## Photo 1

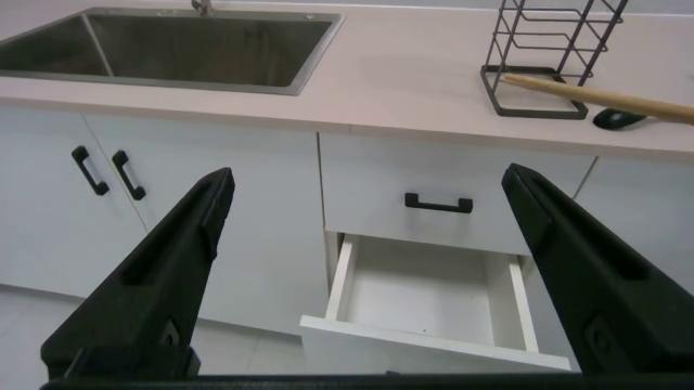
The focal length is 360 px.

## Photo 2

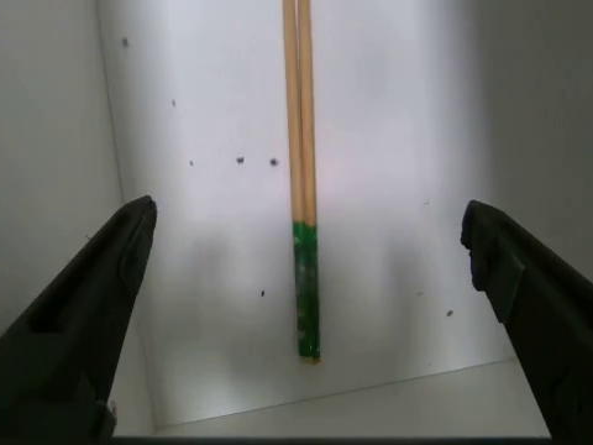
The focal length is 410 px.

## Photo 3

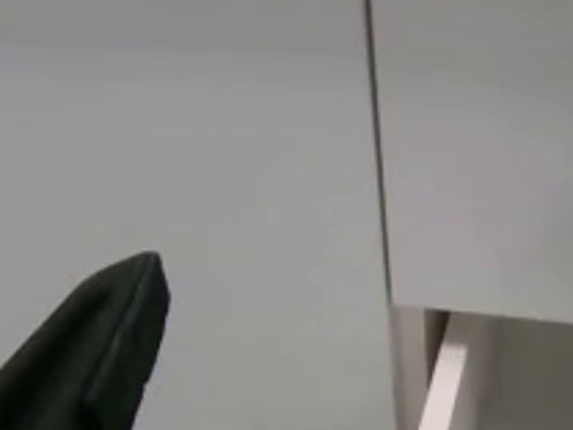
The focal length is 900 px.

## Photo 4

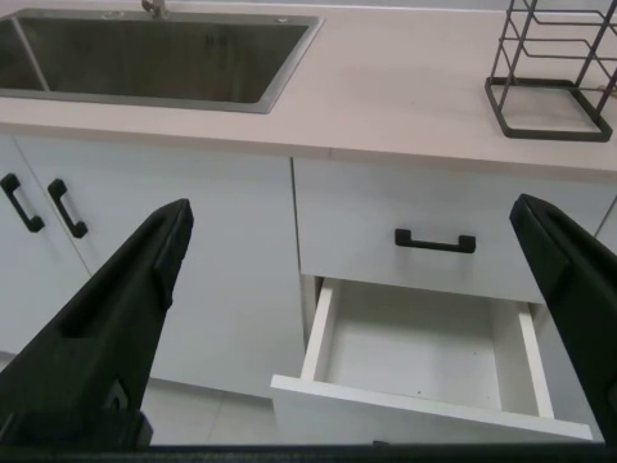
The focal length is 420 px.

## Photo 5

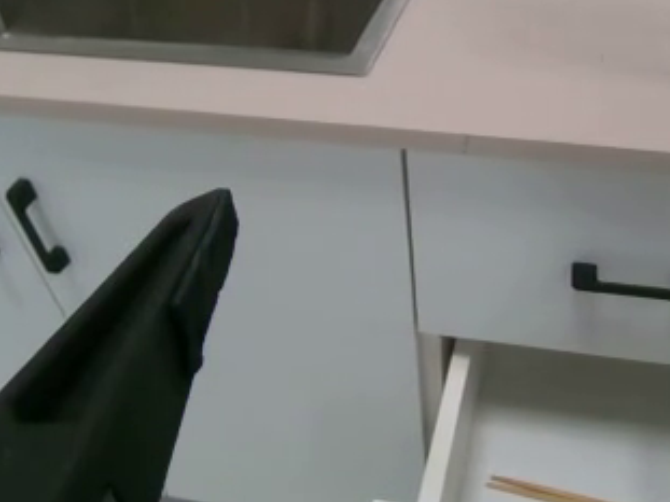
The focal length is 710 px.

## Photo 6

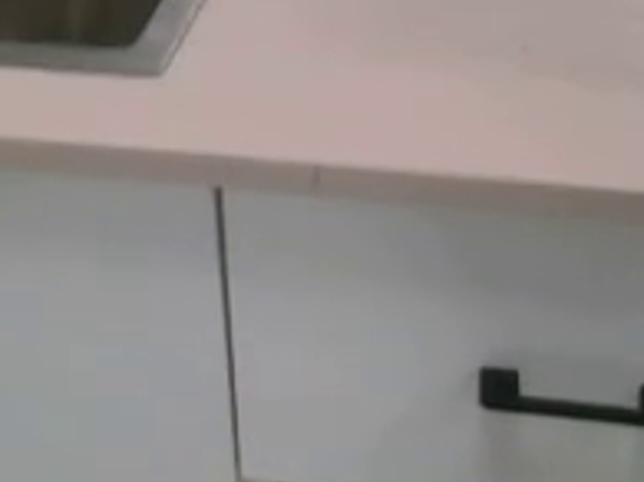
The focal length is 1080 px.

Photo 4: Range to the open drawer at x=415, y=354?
725 mm.
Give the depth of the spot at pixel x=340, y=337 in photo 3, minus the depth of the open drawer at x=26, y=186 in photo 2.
486 mm.
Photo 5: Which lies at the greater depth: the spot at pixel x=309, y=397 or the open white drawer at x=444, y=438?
The spot at pixel x=309, y=397.
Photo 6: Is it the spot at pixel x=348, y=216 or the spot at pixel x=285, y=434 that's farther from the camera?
The spot at pixel x=285, y=434.
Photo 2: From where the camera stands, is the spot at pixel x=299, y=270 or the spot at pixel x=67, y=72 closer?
The spot at pixel x=67, y=72.
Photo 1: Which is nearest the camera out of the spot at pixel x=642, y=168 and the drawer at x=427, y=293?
The spot at pixel x=642, y=168.
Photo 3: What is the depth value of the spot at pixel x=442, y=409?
537 mm.
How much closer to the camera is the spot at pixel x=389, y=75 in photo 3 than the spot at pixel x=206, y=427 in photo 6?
136 mm.
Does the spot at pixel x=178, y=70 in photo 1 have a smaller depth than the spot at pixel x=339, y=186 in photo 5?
No.
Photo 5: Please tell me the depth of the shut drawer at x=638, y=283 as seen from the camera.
539 mm.
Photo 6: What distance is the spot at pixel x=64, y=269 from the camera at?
559 mm.
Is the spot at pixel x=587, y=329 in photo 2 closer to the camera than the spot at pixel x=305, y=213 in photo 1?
Yes.
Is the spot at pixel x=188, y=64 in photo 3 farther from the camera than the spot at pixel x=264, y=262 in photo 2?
Yes.
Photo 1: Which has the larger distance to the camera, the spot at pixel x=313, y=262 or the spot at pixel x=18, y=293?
The spot at pixel x=18, y=293.
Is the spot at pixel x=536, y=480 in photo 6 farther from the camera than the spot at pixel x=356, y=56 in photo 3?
Yes.
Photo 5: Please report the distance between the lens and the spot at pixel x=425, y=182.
533 mm.
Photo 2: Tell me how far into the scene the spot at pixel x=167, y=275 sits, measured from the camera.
202 mm.
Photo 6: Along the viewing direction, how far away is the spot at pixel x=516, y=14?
617 mm.
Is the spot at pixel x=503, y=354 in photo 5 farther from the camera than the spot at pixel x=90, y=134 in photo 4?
Yes.
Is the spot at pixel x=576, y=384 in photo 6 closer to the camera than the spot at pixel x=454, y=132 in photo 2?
No.
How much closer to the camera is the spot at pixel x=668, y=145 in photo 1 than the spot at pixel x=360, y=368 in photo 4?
278 mm.
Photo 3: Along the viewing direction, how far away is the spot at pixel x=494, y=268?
525 mm.
